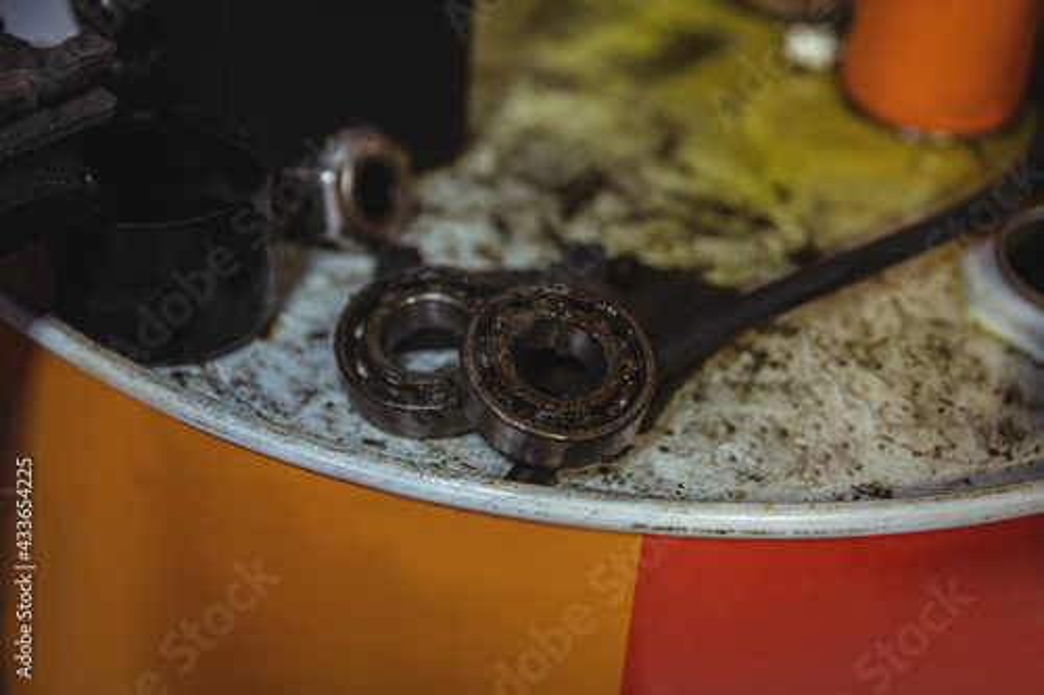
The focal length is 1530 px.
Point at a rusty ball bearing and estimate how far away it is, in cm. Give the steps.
Pixel: (556, 376)
Endpoints: (462, 345), (648, 405)
Span in the image = sqrt((648 - 462)^2 + (405 - 345)^2) = 195 px
Actual span ≈ 6.9 cm
Depth = focal length * actual span / span in the image = 1530 * 6.9 / 195 = 54.1 cm
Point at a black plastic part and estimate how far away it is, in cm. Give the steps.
Pixel: (168, 243)
Endpoints: (153, 362), (182, 122)
Span in the image = sqrt((182 - 153)^2 + (362 - 122)^2) = 242 px
Actual span ≈ 9.0 cm
Depth = focal length * actual span / span in the image = 1530 * 9.0 / 242 = 56.9 cm
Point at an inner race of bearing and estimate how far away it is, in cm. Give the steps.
Pixel: (560, 360)
Endpoints: (512, 343), (606, 376)
Span in the image = sqrt((606 - 512)^2 + (376 - 343)^2) = 100 px
Actual span ≈ 3.7 cm
Depth = focal length * actual span / span in the image = 1530 * 3.7 / 100 = 56.6 cm
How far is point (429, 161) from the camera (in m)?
0.692
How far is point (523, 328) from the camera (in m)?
0.549
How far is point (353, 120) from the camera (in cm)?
65.4
